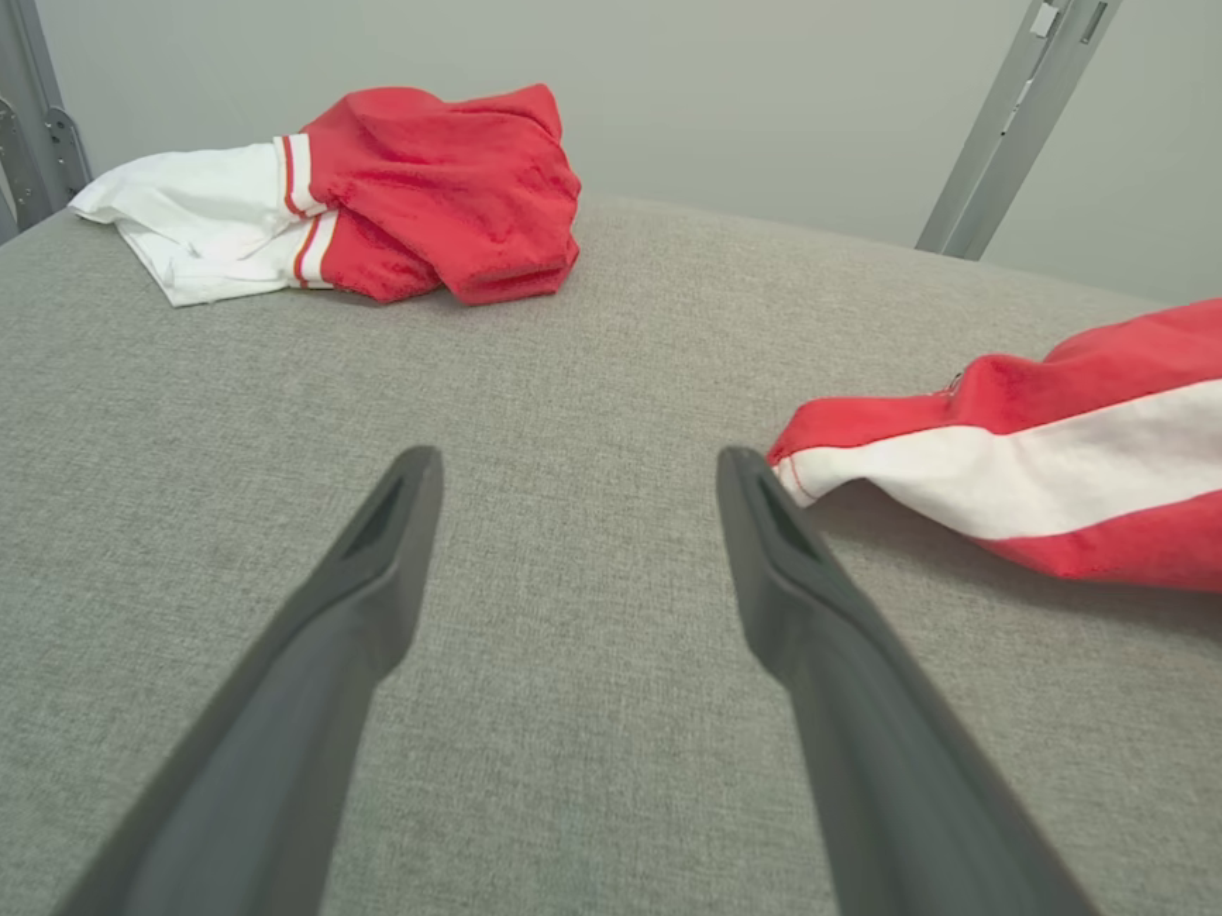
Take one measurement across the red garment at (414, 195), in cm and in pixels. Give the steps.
True size: about 13.1 cm
Edge pixels: (284, 198), (578, 193)
Size in pixels = sqrt((578 - 284)^2 + (198 - 193)^2) = 294 px
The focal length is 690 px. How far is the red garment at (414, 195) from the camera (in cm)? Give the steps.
Depth = focal length * true size / size in pixels = 690 * 13.1 / 294 = 30.7 cm
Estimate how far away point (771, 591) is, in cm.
8.2
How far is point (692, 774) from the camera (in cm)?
16.8
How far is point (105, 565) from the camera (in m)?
0.190
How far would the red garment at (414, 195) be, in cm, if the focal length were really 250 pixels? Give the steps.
Depth = focal length * true size / size in pixels = 250 * 13.1 / 294 = 11.1 cm
